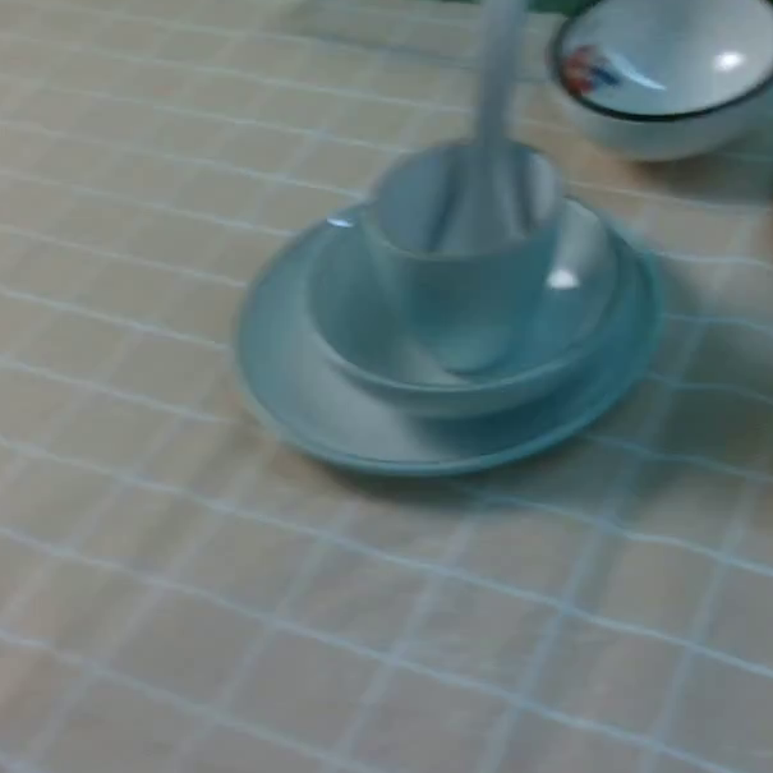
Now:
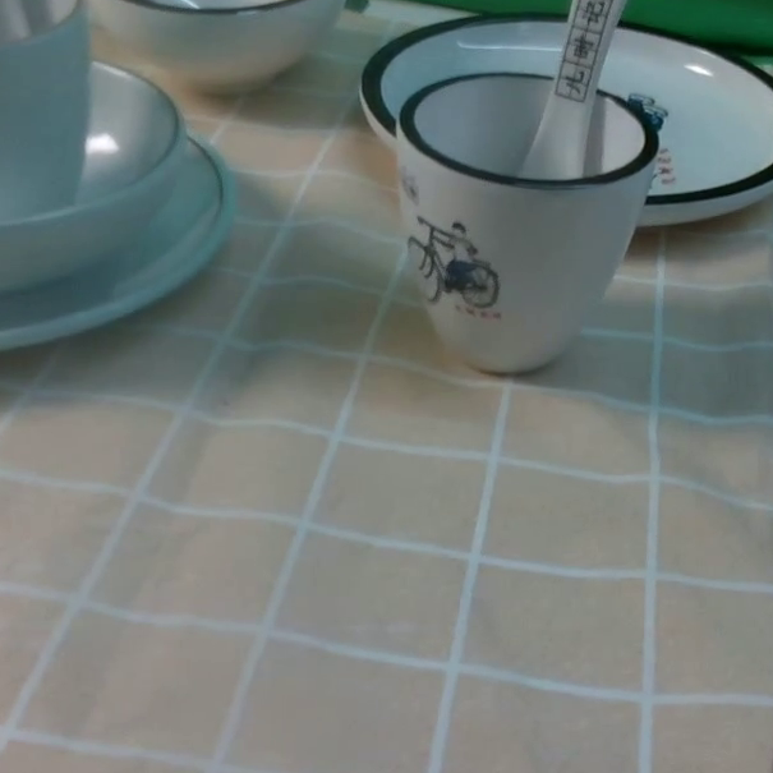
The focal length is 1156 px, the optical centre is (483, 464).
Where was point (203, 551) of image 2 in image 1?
[611, 664]
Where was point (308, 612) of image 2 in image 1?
[690, 733]
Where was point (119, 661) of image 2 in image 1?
[546, 757]
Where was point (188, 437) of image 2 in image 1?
[602, 550]
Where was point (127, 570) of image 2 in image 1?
[553, 675]
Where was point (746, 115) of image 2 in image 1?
out of view
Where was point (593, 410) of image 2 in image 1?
out of view
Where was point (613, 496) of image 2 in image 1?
out of view
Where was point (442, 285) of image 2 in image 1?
out of view
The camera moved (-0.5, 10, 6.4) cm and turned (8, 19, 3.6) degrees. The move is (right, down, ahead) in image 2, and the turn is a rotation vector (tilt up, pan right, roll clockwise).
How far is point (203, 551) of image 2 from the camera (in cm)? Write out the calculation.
Match in image 1: (611, 664)
Lens distortion: small
With the camera's turn undone = (611, 664) rotated by (-8, -19, -3.6) degrees = (239, 845)
Parallax in y = 845 - 551 = 294 px
Pixels from centre = 845 - 464 = 381 px
Depth = (focal length * move down - pixels from centre * move ahead) / parallax = (1156 * 10 - 381 * 6.4) / 294 = (11560 - 2438.4) / 294 = 9121.6 / 294 = 31.0 cm
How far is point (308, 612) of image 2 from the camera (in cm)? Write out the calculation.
Match in image 1: (690, 733)
Lens distortion: small
With the camera's turn undone = (690, 733) rotated by (-8, -19, -3.6) degrees = (326, 907)
Parallax in y = 907 - 612 = 295 px
Pixels from centre = 907 - 464 = 443 px
Depth = (focal length * move down - pixels from centre * move ahead) / parallax = (1156 * 10 - 443 * 6.4) / 295 = (11560 - 2835.2) / 295 = 8724.8 / 295 = 29.6 cm
